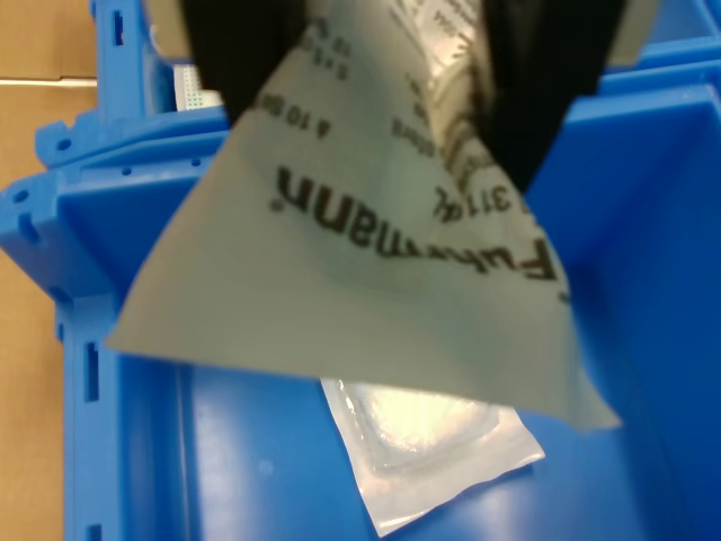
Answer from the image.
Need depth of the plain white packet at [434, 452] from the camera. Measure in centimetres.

About 27.1 centimetres from the camera.

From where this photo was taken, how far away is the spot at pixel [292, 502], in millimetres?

278 millimetres from the camera.

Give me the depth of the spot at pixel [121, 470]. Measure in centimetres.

It's roughly 22.1 centimetres from the lens.

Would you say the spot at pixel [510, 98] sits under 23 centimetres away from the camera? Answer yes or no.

yes

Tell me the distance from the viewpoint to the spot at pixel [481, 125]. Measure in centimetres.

10.5 centimetres.

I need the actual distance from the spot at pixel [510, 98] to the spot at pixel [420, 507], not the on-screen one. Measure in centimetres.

It's about 20.9 centimetres.

